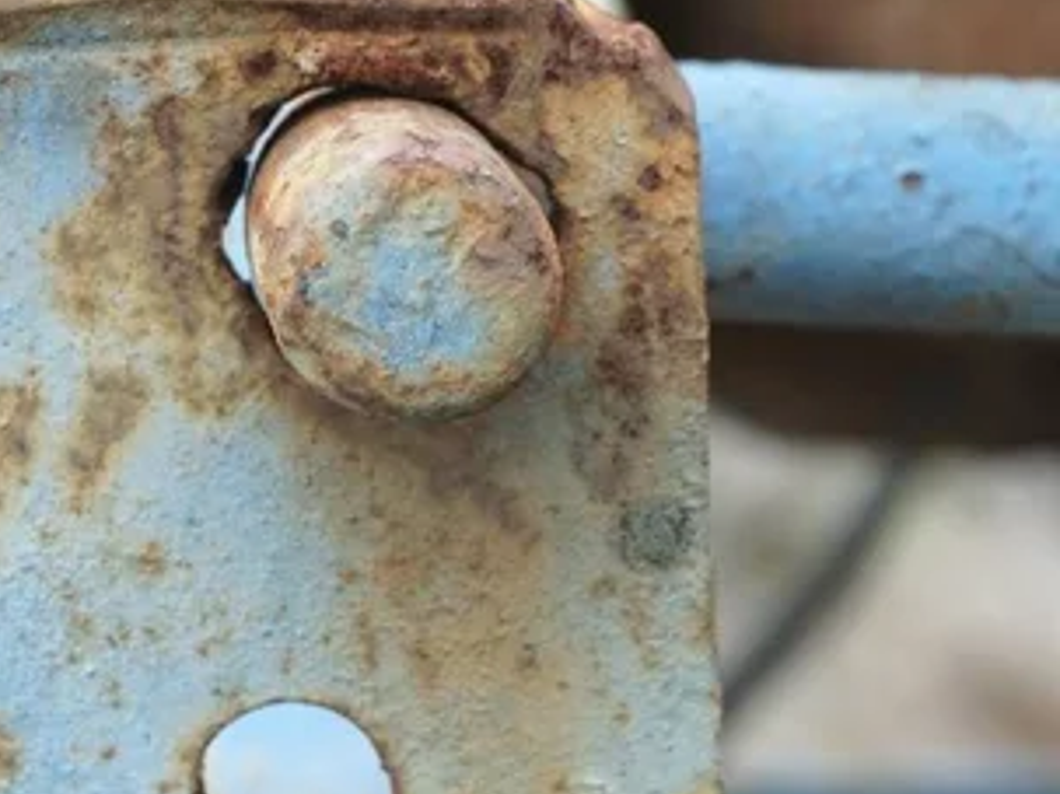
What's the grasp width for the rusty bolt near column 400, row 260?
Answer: 1.0 inches
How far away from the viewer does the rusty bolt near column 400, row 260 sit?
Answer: 11.9 inches
